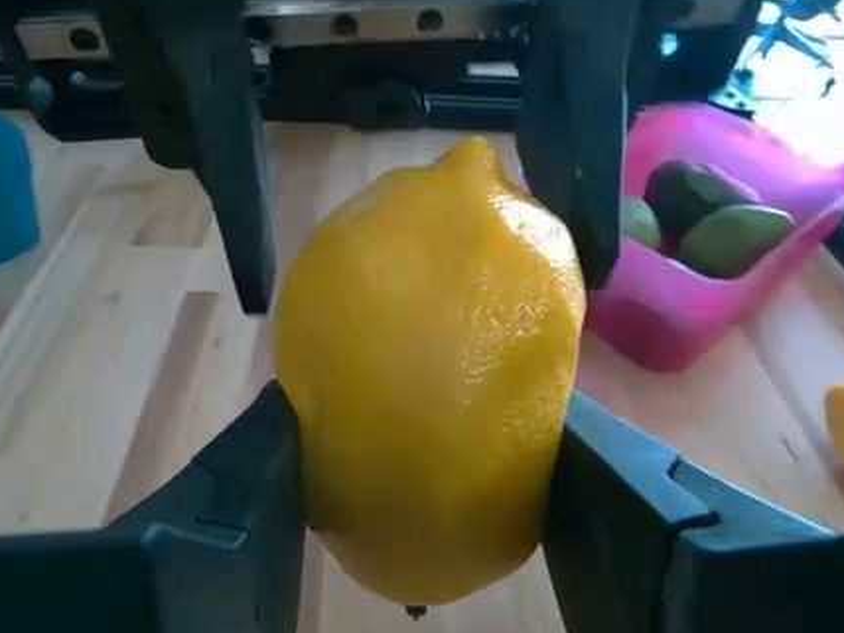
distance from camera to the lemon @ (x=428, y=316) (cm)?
Maybe 7.9 cm.

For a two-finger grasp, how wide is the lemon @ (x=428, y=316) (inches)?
My estimate is 1.5 in.

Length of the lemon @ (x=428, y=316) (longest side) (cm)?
It's 5.9 cm long.

